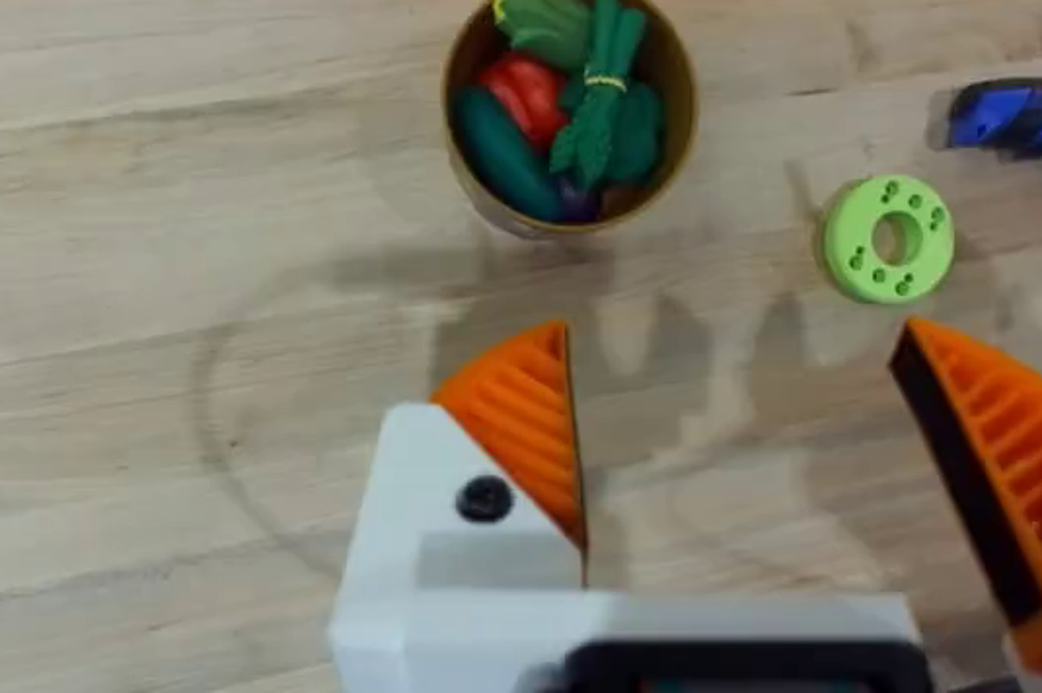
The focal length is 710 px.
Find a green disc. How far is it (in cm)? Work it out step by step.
Location: (891, 197)
Edge pixels: (824, 239), (953, 239)
Apparent size = 953 − 824 = 129 px
Physical size ≈ 8.9 cm
Depth = focal length × physical size ÷ apparent size = 710 × 8.9 ÷ 129 = 49.0 cm
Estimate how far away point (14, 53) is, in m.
0.420
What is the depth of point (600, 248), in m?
0.468
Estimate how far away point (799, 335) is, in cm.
48.6
